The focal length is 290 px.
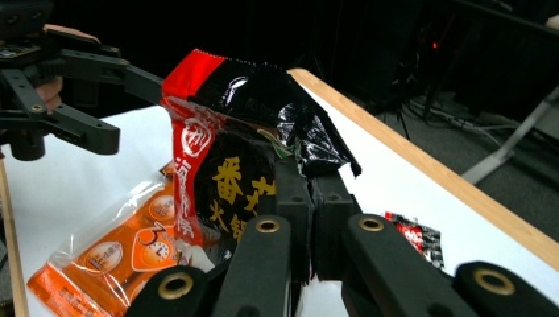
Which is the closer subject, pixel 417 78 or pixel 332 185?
pixel 332 185

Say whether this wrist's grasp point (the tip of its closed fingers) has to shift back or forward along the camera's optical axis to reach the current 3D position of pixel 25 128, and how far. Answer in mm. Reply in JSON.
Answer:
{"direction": "forward", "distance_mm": 62}

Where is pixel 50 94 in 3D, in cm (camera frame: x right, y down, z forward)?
(-18.6, -5.2, 23.2)

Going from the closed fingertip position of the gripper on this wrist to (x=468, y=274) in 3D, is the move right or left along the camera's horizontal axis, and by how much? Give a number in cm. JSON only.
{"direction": "right", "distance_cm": 2.6}

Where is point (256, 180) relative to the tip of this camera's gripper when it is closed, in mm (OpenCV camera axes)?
(-18, 2, 4)

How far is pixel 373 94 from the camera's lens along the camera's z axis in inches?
67.18

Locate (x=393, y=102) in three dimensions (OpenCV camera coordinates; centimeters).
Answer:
(70.8, -34.6, 176.8)

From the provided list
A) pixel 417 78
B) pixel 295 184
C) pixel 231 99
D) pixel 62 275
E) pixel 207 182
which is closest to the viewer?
pixel 295 184

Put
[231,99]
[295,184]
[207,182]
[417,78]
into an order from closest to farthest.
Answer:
[295,184] → [231,99] → [207,182] → [417,78]

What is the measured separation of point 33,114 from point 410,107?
6.499ft

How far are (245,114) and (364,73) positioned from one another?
5.577 ft

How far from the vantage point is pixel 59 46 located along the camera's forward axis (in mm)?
231

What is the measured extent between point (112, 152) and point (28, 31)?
12.4 cm

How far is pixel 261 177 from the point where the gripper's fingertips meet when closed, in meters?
0.016

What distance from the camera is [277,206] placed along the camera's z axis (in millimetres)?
76

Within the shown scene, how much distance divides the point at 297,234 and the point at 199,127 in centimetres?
8.2

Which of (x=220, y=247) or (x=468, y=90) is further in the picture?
(x=468, y=90)

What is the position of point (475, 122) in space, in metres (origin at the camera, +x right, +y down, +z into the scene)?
(1.253, -0.231, 1.817)

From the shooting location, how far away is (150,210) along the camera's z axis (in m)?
0.332

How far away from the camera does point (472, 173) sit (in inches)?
56.31

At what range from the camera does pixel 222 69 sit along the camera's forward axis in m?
0.127

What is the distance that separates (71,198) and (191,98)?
0.329 metres

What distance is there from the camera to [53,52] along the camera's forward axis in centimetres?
22.2

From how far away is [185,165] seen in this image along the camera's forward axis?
0.149m

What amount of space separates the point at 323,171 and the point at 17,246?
1.255 feet

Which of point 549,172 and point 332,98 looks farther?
point 549,172

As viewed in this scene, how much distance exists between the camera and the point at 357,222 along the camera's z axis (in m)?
0.070
